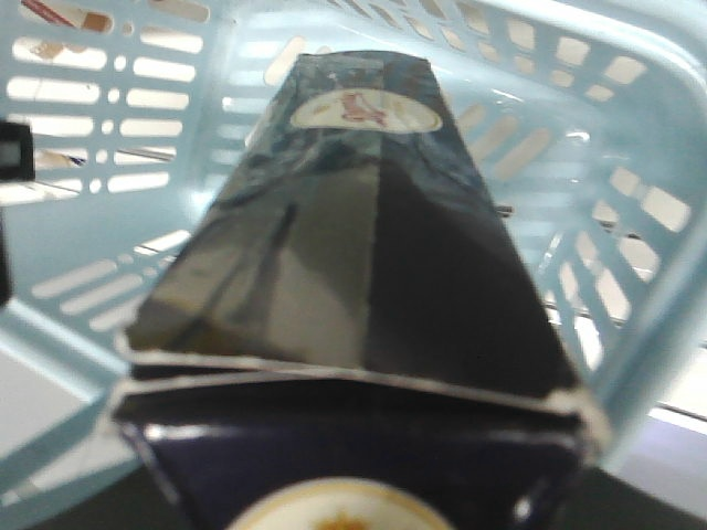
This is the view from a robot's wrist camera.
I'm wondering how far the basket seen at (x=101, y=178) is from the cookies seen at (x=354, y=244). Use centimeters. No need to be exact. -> 24
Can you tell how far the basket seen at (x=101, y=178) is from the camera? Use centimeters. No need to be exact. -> 28
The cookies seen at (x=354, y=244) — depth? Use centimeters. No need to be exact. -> 8
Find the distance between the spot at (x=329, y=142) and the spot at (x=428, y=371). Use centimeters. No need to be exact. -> 6
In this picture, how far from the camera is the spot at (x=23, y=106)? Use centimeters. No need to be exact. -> 23
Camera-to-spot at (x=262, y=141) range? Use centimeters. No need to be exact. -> 12
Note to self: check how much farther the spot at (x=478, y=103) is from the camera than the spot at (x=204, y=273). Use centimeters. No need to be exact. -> 19
